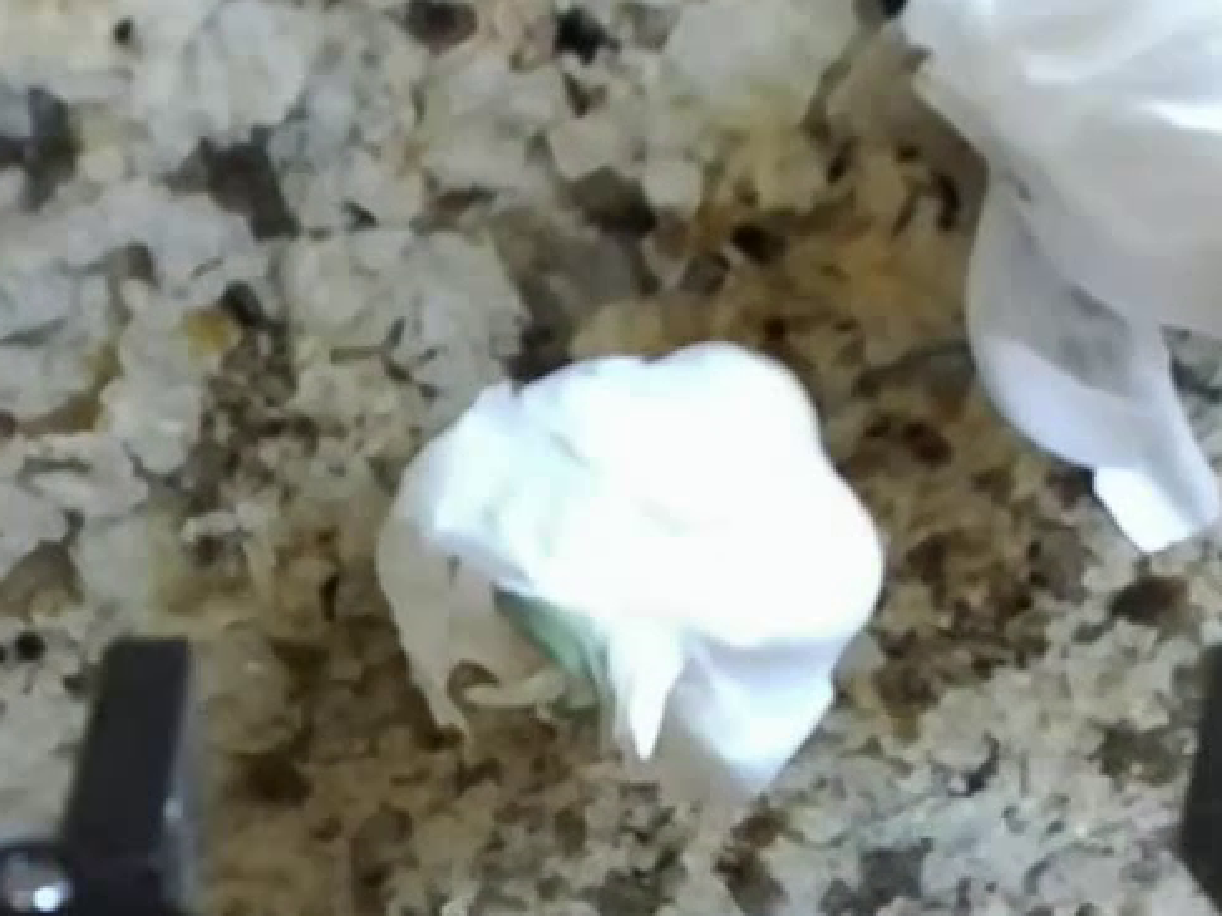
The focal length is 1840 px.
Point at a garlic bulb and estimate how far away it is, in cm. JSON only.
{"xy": [633, 548], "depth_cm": 18.1}
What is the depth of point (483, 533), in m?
0.183
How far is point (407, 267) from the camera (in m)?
0.206
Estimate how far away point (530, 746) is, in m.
0.234
